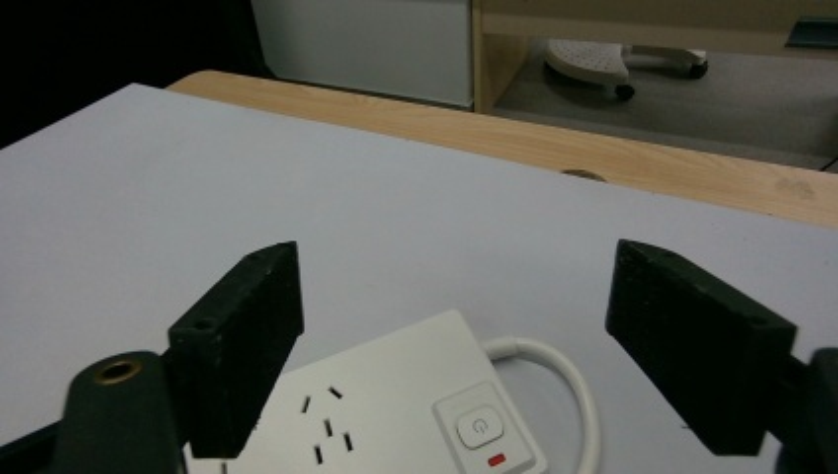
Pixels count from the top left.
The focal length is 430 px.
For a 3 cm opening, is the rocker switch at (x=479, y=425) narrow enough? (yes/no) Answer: yes
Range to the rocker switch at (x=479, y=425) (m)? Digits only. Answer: 0.174
